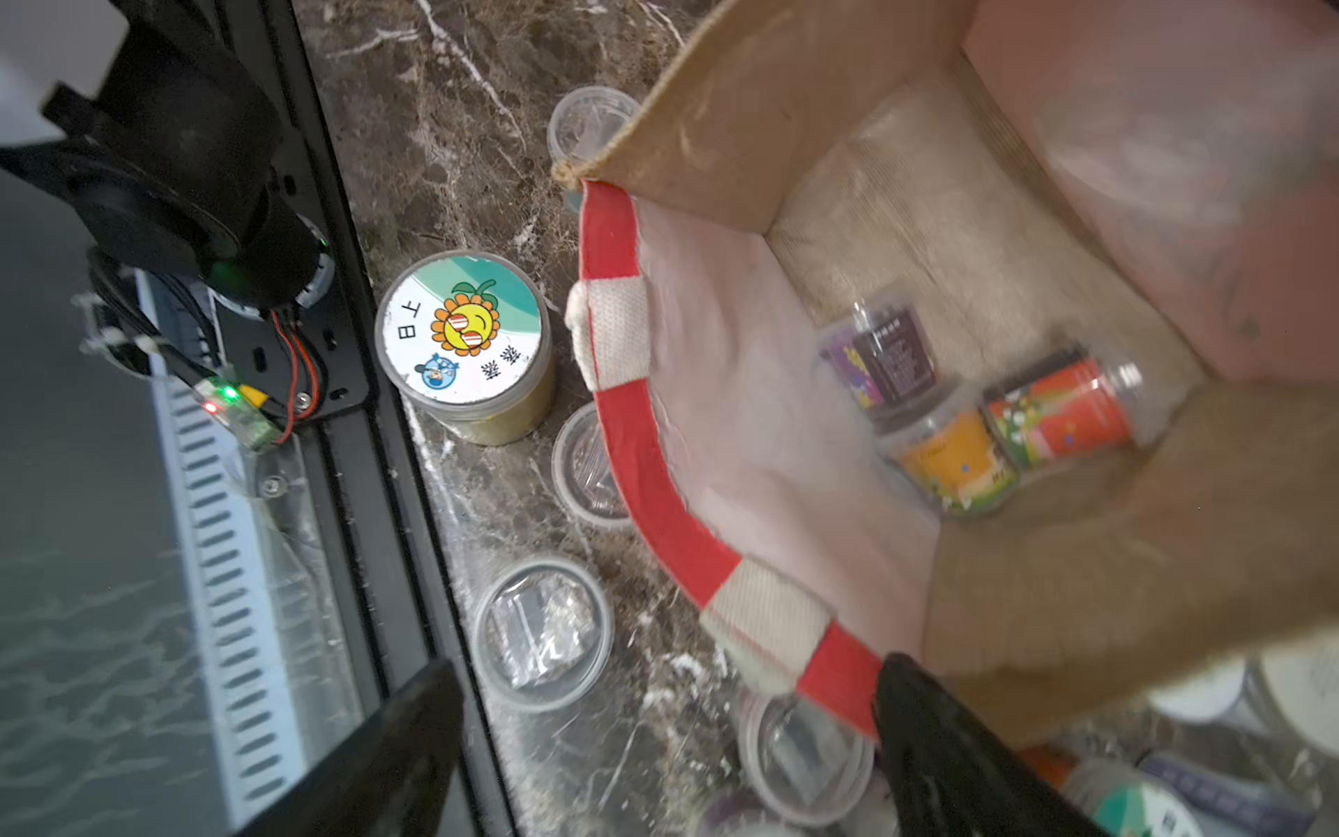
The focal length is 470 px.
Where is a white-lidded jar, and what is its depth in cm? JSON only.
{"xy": [462, 315], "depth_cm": 23.9}
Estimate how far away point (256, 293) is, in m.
0.275
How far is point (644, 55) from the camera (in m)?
0.403
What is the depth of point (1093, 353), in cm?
26.1
